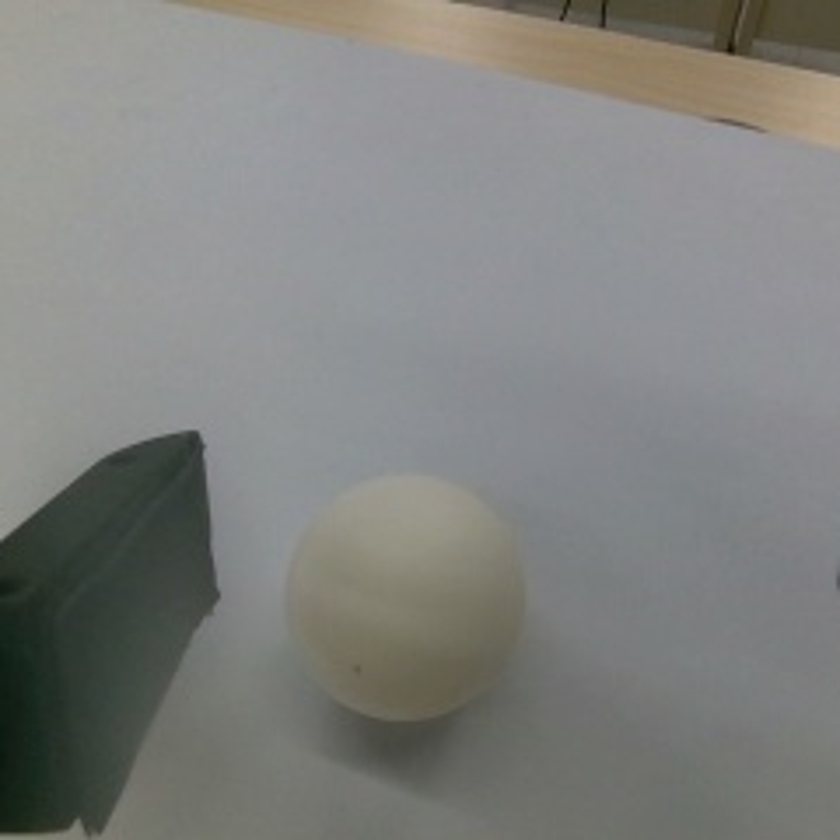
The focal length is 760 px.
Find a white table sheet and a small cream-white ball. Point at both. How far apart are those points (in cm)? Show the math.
White table sheet: pixel (558, 264), depth: about 21.8 cm
Small cream-white ball: pixel (407, 593), depth: about 11.5 cm
Difference in the image plane: about 7.9 cm
Depth difference = 21.8 - 11.5 = 10.3 cm
Distance = sqrt(difference in the image plane^2 + depth difference^2) = sqrt(7.9^2 + 10.3^2) = 13.0 cm
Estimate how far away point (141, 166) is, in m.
0.252
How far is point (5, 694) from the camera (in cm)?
6.1
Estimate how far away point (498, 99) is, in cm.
28.0
